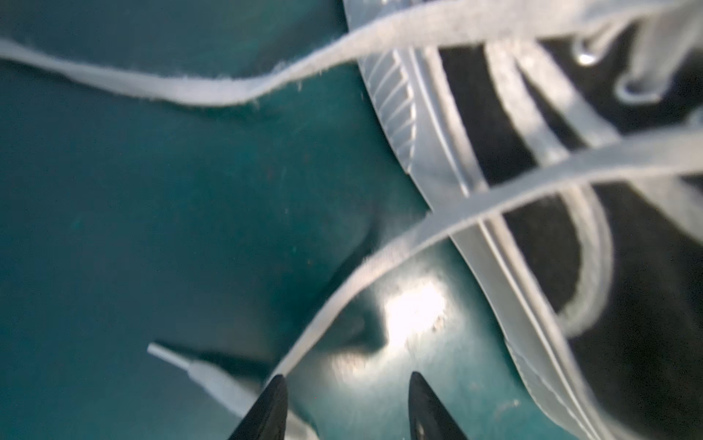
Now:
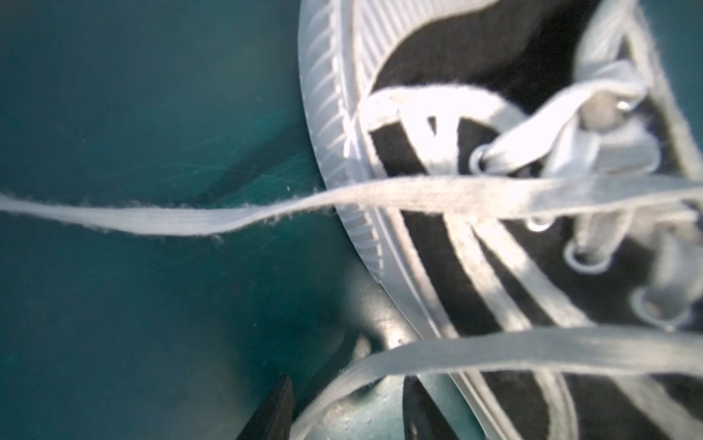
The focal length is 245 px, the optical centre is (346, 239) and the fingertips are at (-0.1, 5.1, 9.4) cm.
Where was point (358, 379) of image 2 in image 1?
[382, 266]
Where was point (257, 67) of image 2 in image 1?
out of view
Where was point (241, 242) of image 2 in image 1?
[273, 127]
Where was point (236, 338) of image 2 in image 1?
[269, 222]
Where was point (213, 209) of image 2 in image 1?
[249, 78]
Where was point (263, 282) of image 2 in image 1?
[294, 168]
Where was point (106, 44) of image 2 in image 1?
out of view
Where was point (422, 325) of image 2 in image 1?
[451, 194]
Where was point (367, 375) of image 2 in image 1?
[391, 260]
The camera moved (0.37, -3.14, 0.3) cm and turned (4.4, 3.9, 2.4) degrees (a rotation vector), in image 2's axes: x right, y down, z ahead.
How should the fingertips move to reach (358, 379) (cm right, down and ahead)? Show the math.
Same point in image 1: (382, 266)
Lens distortion: small, but non-square pixels can throw off triangulation
Depth by eye ≈ 9.1 cm
Right of the camera ≈ 0.4 cm
Down from the camera ≈ 4.8 cm
From the fingertips = (right, down, depth) - fingertips = (0.4, 4.8, 9.1) - (-0.1, 5.1, 9.4) = (0.5, -0.3, -0.3) cm
Between the fingers? yes
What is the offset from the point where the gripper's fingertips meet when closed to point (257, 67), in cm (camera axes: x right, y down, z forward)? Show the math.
Same point in image 1: out of view, so can't triangulate
Depth by eye ≈ 8.3 cm
Right of the camera ≈ -3.0 cm
Down from the camera ≈ -5.4 cm
From the fingertips = (right, down, depth) - fingertips = (-3.0, -5.4, 8.3) - (-0.1, 5.1, 9.4) = (-2.9, -10.5, -1.1) cm
Between the fingers? no
